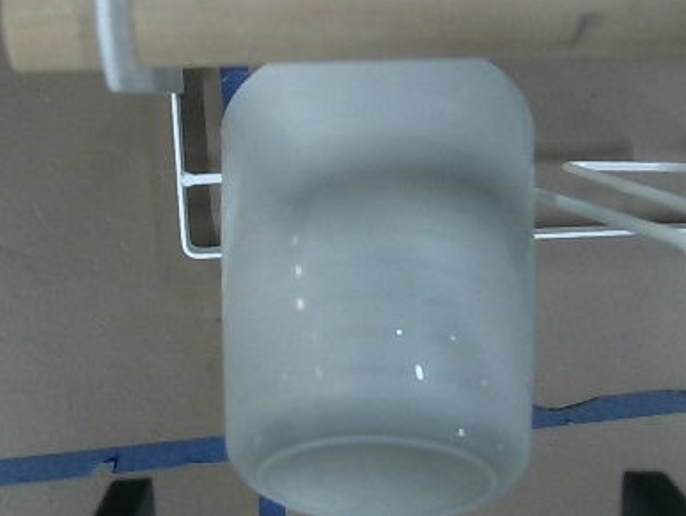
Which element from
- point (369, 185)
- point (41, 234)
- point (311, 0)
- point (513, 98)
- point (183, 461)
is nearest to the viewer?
point (311, 0)

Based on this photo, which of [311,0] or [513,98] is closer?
[311,0]

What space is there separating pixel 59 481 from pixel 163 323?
7.0 cm

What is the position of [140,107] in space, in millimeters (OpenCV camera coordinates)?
(-70, -52, 283)

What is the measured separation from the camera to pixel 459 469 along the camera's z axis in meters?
0.148

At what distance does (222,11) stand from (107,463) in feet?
0.755

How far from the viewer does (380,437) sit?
5.53 inches

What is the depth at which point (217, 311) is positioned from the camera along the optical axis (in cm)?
30.0

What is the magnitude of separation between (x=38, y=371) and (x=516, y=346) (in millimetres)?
199

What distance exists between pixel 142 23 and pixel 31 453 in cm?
23.0

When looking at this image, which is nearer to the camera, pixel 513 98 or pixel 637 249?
pixel 513 98

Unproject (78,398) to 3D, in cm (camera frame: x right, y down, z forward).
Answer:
(-9.5, 5.0, 29.9)

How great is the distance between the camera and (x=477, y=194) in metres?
0.160

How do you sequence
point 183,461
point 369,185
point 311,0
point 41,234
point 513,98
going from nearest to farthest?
point 311,0 → point 369,185 → point 513,98 → point 41,234 → point 183,461

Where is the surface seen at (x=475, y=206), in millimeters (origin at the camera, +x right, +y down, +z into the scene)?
(26, -10, 159)

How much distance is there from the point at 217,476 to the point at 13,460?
73 mm

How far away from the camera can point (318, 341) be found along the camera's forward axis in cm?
14.7

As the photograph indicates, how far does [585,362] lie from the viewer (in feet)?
1.051

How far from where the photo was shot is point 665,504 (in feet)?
0.447

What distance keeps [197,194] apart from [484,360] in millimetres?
166

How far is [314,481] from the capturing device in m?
0.157

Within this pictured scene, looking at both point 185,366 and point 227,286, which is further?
point 185,366

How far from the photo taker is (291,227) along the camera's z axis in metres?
0.157
